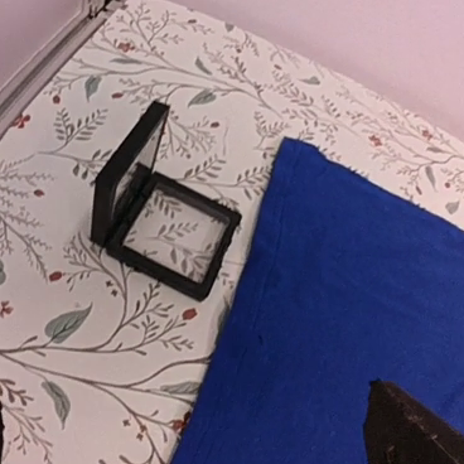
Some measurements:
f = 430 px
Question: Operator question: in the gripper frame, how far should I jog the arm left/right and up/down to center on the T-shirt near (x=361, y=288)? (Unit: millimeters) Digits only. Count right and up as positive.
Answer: [130, -102]

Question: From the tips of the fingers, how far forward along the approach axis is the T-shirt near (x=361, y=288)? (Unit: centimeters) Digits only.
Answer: 17.3

